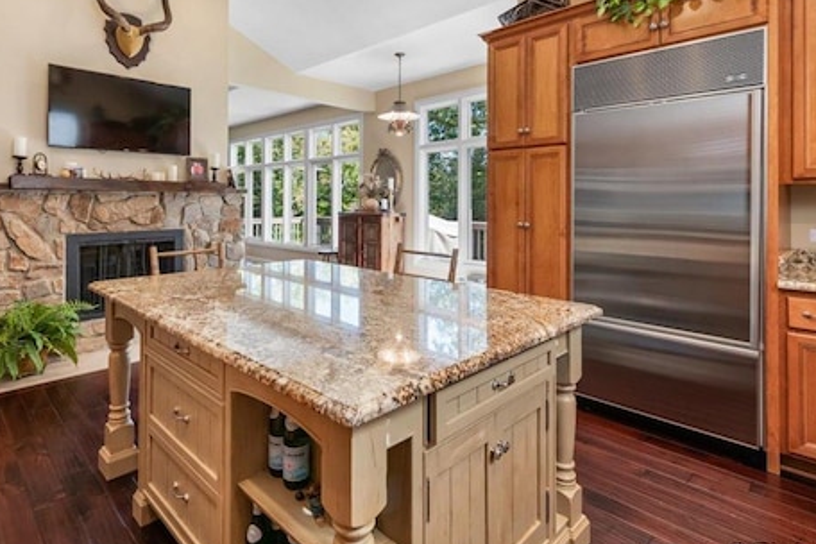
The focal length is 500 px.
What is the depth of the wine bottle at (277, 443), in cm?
145.5
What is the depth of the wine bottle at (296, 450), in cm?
136.9
